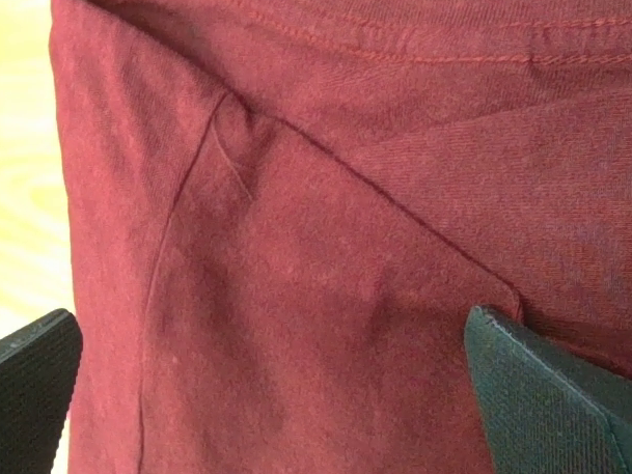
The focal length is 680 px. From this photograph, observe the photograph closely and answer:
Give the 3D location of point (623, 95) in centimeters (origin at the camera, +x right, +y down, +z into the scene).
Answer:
(6.1, -2.8, 13.6)

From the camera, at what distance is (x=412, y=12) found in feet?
0.536

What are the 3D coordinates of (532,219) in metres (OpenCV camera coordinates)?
(0.045, -0.004, 0.143)

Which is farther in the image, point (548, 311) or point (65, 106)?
point (65, 106)

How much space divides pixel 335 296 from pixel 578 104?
7.3cm

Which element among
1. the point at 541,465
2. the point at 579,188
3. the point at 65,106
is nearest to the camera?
the point at 541,465

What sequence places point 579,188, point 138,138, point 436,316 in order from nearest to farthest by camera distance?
point 579,188 < point 436,316 < point 138,138

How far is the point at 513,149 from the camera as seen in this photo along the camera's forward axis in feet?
0.484

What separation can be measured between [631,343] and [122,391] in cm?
16.5

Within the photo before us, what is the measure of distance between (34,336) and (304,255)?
0.246 ft

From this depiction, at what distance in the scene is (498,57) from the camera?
150 mm

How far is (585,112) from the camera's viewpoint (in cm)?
13.9

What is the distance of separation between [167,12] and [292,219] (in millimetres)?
90

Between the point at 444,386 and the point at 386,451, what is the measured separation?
0.023 meters

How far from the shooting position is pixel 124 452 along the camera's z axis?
0.770 feet

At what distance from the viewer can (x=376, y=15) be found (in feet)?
0.559

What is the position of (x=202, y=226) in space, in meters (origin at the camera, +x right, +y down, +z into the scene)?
(-0.034, -0.003, 0.201)

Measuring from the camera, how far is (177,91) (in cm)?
20.8

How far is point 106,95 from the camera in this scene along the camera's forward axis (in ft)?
0.734

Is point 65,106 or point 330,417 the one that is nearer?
point 330,417

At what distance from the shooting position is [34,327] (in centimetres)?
13.2

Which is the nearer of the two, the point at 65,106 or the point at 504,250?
the point at 504,250
